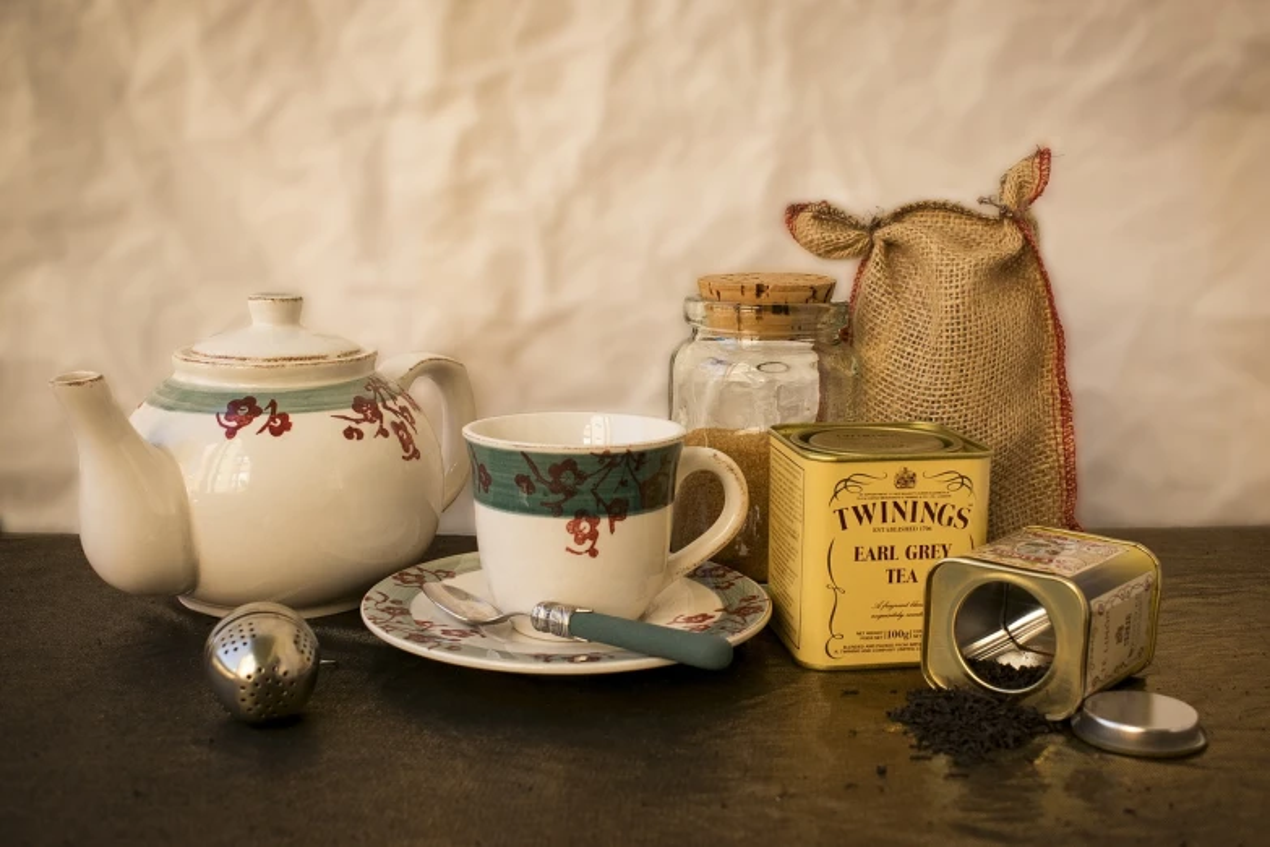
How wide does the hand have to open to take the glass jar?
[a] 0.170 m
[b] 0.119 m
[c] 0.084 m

c

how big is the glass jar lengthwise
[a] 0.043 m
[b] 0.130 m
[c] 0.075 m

b

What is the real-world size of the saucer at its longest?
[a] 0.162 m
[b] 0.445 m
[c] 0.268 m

a

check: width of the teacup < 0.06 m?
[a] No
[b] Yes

a

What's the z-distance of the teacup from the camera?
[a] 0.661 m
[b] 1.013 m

a

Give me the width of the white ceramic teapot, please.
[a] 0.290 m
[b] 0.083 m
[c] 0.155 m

c

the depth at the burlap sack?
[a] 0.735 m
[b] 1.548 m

a

